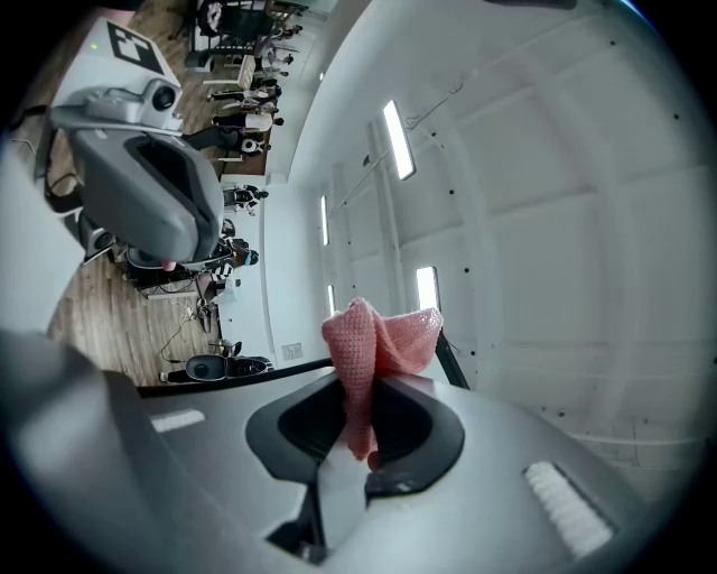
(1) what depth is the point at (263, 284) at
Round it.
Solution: 160 inches.
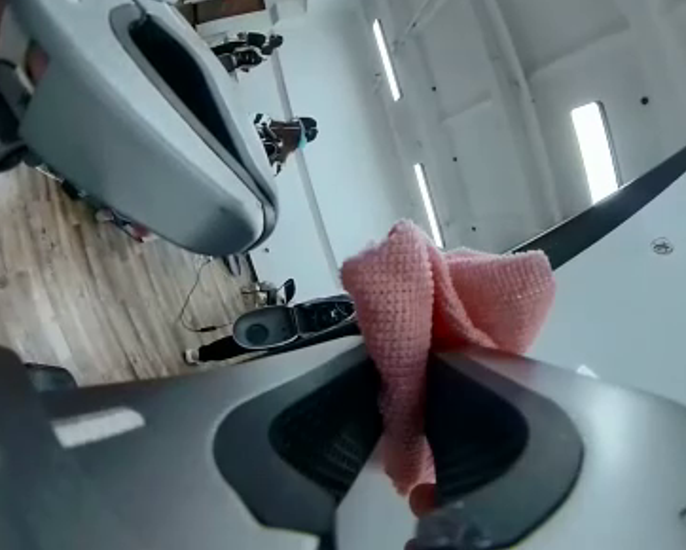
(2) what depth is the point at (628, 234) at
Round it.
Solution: 6 inches.
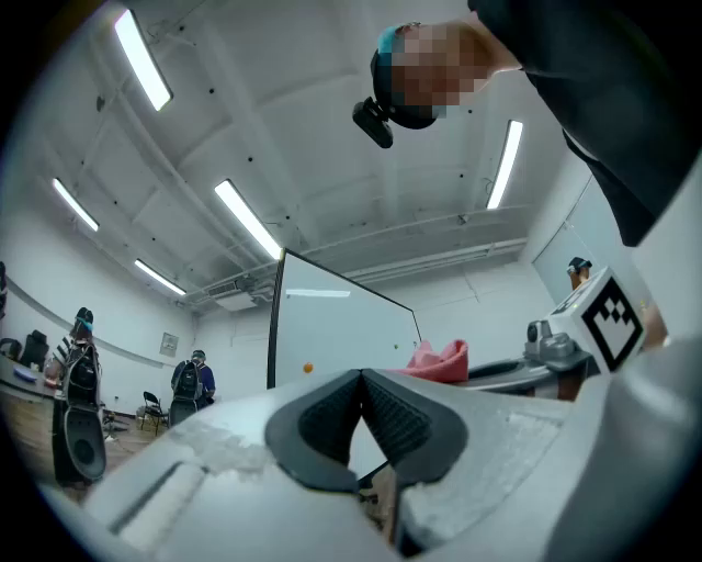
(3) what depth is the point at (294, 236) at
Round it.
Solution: 109 inches.
